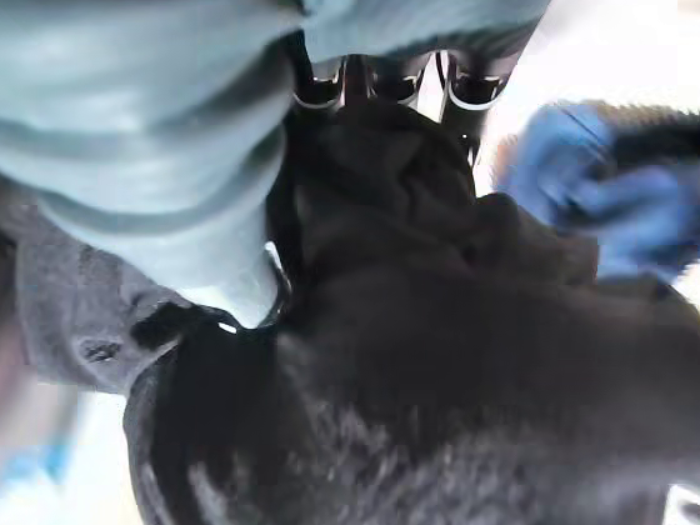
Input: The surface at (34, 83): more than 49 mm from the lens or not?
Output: No
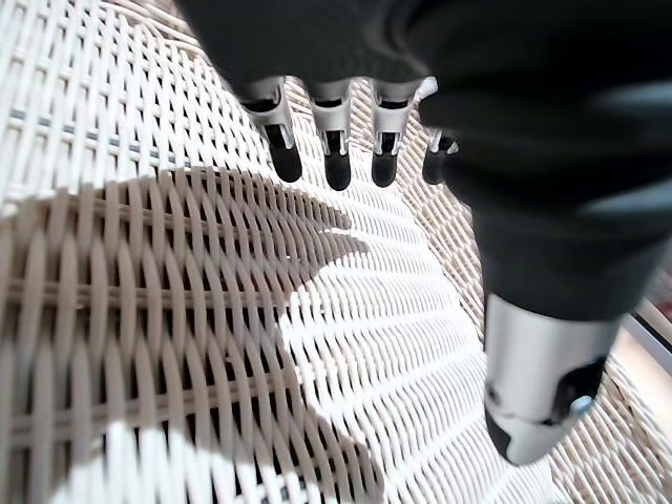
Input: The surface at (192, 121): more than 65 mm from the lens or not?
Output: Yes
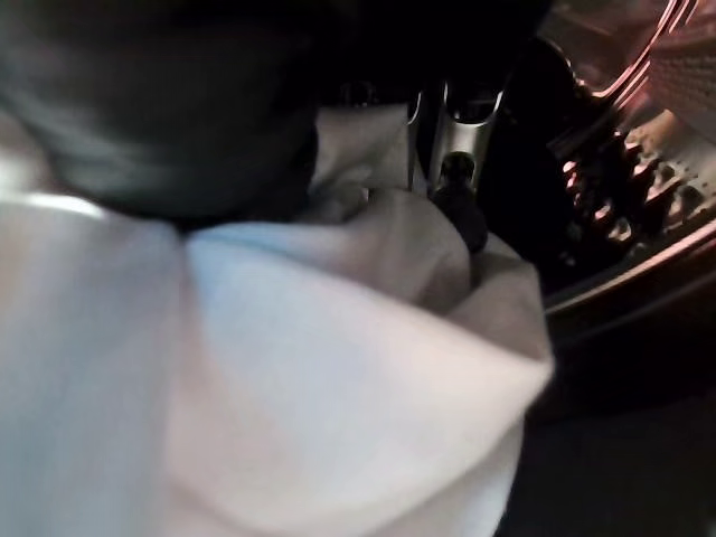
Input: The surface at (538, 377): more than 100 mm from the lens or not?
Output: No
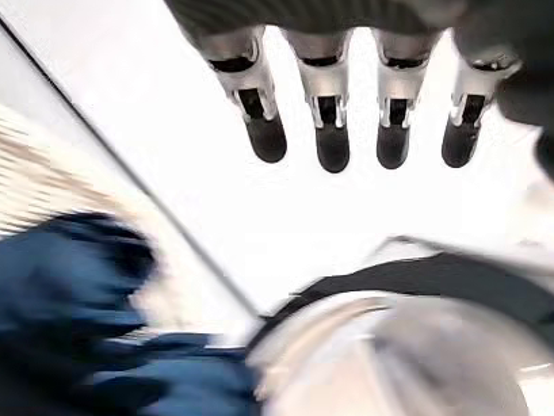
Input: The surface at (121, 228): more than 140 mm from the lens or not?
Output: Yes
